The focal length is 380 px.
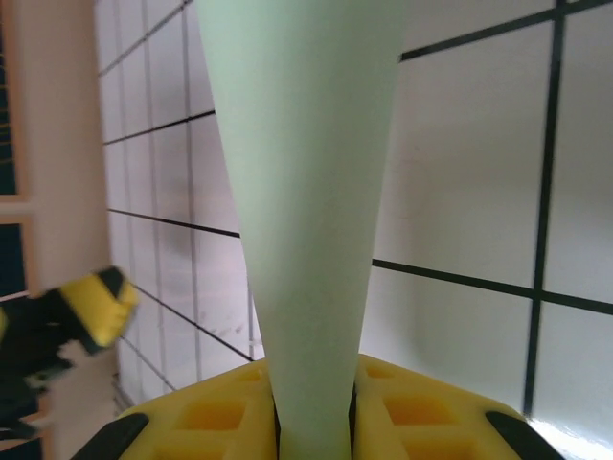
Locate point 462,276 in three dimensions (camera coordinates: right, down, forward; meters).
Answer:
(0.068, 0.018, 0.164)

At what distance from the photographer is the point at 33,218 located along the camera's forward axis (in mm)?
567

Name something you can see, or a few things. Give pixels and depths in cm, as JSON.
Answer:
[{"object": "paper", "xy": [306, 192], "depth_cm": 5.6}]

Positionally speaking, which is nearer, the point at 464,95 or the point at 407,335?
the point at 464,95

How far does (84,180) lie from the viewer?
59.7cm

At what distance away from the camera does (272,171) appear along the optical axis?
5.8 centimetres

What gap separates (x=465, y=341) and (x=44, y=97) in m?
0.657

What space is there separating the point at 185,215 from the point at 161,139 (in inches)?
3.74

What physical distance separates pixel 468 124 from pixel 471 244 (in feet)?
0.165

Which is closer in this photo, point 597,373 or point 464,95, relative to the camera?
point 597,373

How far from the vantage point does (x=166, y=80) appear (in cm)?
38.2

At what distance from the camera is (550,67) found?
0.434 ft

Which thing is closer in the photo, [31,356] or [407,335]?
[407,335]

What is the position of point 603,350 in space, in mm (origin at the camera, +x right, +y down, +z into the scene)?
(102, 40, 128)

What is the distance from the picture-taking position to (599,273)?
0.127m

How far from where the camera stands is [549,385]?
14.2 centimetres

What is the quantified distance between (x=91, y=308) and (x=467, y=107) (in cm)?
28.8

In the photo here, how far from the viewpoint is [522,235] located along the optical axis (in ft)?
0.473
